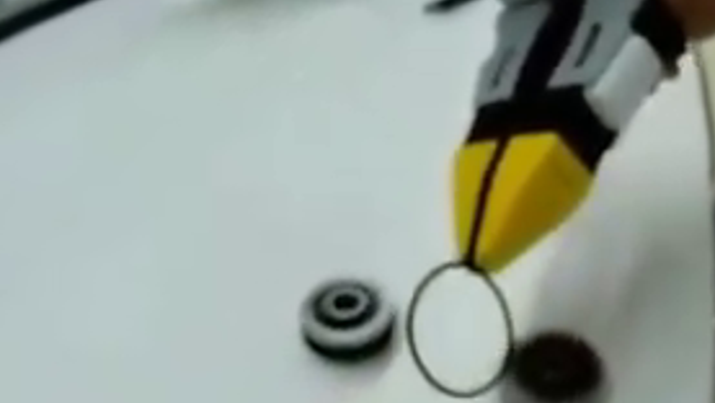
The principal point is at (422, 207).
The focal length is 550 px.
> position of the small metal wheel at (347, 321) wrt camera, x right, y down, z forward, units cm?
(-3.6, 5.1, 23.3)
